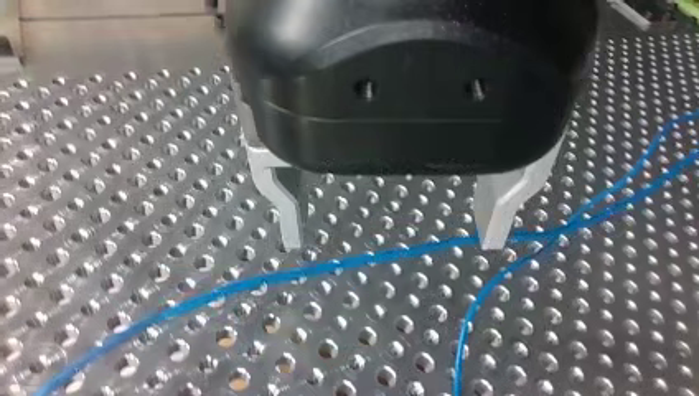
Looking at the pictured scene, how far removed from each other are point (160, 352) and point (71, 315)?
4.1cm

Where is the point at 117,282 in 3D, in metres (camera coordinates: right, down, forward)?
(-0.107, 0.031, 0.228)

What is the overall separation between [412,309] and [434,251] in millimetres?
40

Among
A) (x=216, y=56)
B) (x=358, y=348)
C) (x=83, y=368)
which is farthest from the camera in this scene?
(x=216, y=56)

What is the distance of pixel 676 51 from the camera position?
0.511 meters

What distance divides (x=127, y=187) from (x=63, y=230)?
37 millimetres

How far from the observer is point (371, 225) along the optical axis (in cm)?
27.8

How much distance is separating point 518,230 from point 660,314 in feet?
0.288

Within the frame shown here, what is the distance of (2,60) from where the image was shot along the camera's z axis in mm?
298

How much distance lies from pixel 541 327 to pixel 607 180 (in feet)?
0.476

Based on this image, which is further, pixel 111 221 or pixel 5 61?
pixel 5 61

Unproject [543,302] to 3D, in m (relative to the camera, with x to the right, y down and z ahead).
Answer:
(0.100, 0.047, 0.267)

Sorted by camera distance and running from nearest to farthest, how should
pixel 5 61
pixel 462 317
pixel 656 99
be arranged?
pixel 462 317, pixel 5 61, pixel 656 99

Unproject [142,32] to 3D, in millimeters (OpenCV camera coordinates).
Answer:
(-147, -126, 349)

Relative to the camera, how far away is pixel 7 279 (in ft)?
0.709

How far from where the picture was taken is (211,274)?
23.8 cm

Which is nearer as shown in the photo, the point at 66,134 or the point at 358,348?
the point at 358,348

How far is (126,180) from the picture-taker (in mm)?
263

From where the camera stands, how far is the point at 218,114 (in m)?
0.311

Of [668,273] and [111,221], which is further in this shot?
[668,273]

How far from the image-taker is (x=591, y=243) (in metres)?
0.304

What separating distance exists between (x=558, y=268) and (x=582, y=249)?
0.096 ft

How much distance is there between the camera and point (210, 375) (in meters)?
0.207
